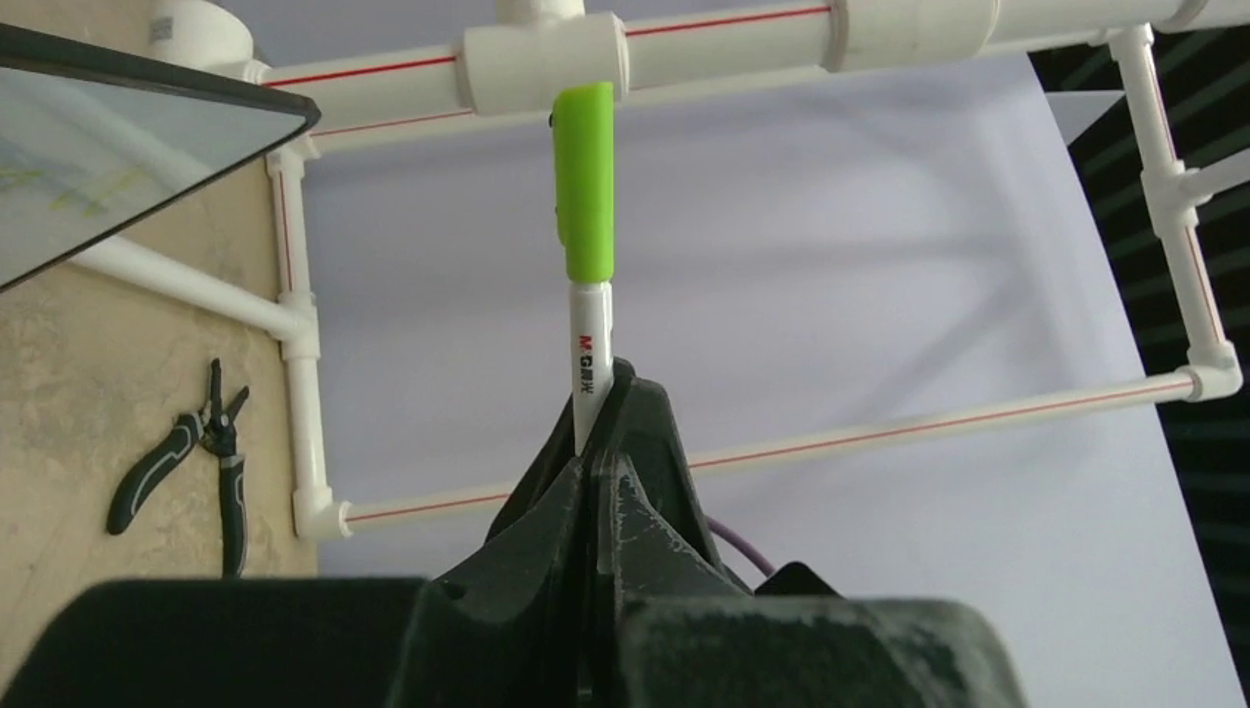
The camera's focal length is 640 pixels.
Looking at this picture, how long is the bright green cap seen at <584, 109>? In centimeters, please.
4.0
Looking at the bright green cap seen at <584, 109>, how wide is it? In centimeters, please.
1.2
